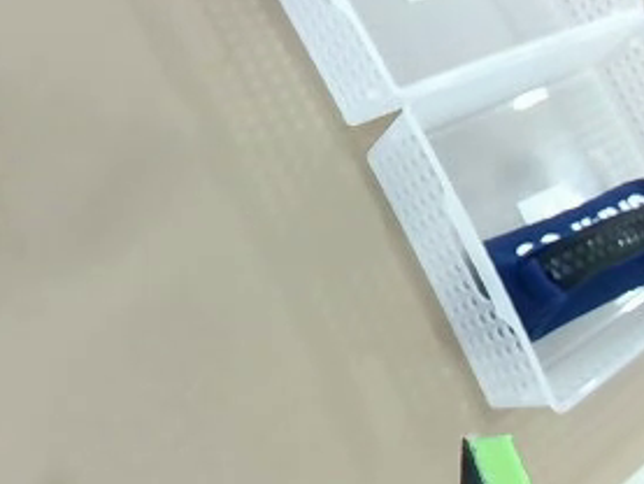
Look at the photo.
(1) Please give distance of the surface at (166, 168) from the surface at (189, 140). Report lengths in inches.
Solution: 1 inch
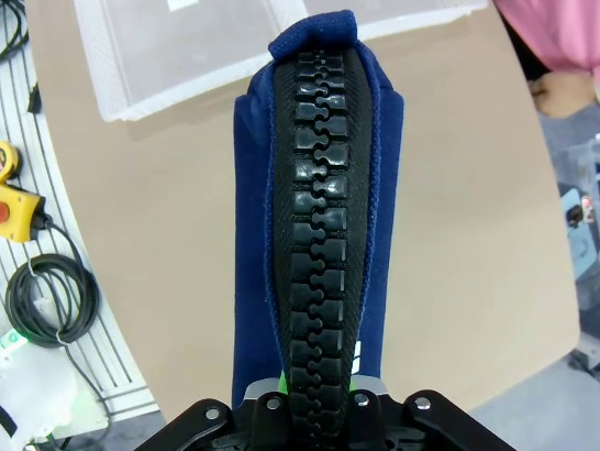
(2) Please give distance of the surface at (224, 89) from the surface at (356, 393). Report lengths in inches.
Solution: 15 inches
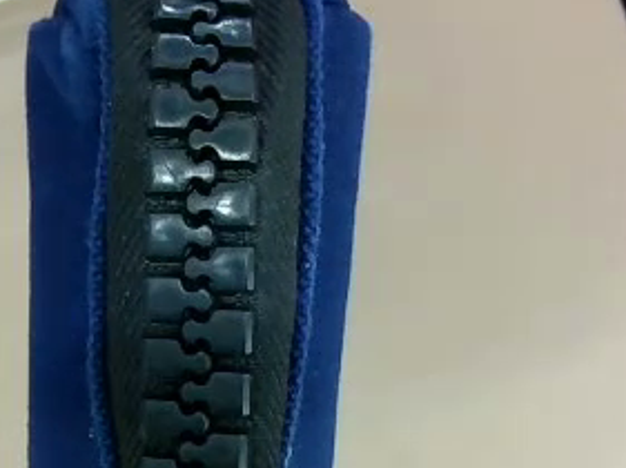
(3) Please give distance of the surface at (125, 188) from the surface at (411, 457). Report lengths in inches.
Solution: 17 inches
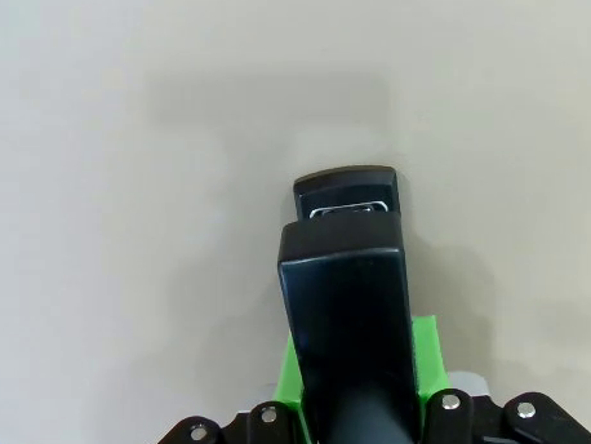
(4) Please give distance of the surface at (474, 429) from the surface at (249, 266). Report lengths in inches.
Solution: 4 inches
